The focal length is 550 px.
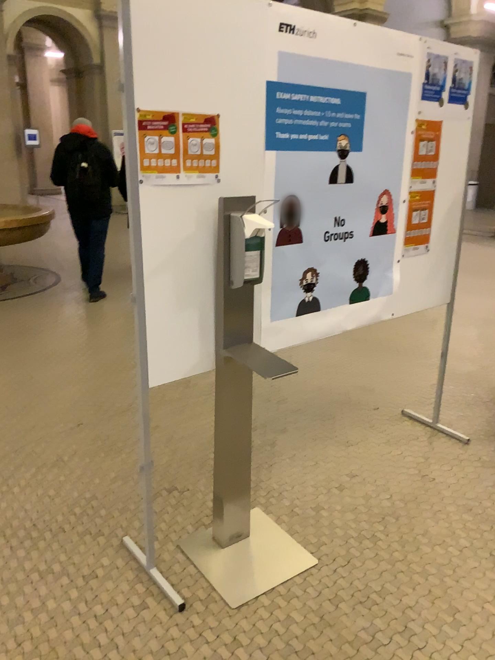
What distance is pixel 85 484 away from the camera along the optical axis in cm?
251

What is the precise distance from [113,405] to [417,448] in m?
1.76

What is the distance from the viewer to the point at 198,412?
3238mm

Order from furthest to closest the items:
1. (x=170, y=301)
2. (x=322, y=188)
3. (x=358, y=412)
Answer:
(x=358, y=412)
(x=322, y=188)
(x=170, y=301)

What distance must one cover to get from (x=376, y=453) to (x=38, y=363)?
2.44m

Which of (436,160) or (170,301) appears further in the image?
(436,160)

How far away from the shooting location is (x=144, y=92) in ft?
5.09

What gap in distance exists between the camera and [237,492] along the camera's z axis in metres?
2.10

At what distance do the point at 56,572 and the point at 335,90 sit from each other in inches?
80.1

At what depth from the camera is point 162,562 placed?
80.9 inches

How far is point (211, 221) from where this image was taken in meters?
1.80

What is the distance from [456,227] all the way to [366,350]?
1558 millimetres

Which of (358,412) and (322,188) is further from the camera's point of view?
(358,412)

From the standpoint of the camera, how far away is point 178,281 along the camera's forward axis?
177 cm

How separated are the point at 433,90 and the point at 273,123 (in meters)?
0.95

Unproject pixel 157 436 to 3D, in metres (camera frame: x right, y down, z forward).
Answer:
(-0.48, 0.61, 2.96)

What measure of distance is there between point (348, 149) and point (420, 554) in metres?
1.59

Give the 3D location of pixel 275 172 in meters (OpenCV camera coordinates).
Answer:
(0.10, -0.53, 1.92)

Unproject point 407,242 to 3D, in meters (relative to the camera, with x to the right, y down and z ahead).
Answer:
(0.74, -0.37, 2.53)

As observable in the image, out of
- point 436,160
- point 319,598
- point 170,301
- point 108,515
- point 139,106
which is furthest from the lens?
point 436,160

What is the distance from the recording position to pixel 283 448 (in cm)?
286

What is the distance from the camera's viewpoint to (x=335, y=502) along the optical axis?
242 cm

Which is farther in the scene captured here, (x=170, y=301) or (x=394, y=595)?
(x=394, y=595)
